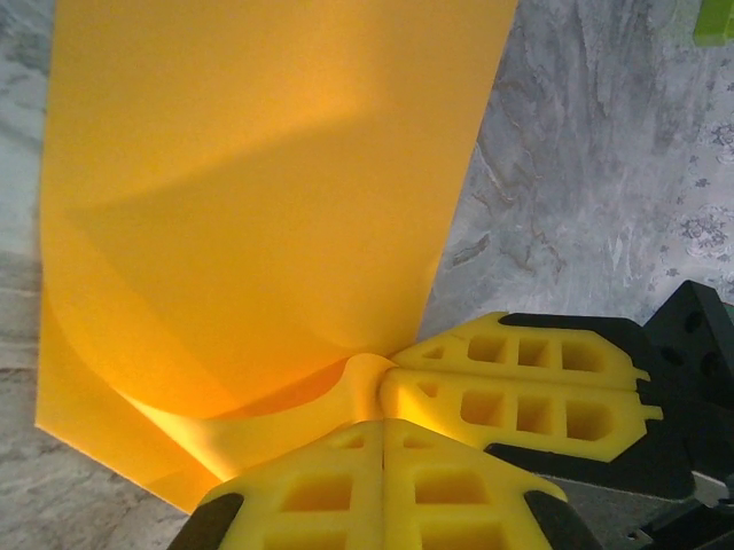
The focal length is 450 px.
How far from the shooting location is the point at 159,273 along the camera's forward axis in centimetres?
7.2

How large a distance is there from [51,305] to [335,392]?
65mm

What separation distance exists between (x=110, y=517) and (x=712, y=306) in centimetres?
15.5

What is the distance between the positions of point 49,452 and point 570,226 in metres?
0.229

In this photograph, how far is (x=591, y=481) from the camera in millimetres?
90

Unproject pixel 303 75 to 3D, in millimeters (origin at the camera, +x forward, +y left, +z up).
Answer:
(82, 13, 37)

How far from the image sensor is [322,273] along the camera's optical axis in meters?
0.101

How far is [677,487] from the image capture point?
87 mm

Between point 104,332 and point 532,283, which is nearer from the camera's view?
point 104,332

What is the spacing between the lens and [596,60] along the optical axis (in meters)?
0.194

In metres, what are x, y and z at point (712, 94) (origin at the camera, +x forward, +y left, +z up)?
(0.498, -0.381, 0.203)

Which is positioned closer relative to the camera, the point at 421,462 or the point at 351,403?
the point at 421,462

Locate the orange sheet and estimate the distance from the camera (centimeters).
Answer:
[264,195], 8.3 centimeters

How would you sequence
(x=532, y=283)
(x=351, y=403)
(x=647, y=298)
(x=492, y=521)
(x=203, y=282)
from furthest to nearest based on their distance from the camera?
(x=647, y=298)
(x=532, y=283)
(x=351, y=403)
(x=203, y=282)
(x=492, y=521)

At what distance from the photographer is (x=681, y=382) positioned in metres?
0.107

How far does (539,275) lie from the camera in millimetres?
215

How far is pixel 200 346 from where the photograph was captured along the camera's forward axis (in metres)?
0.082
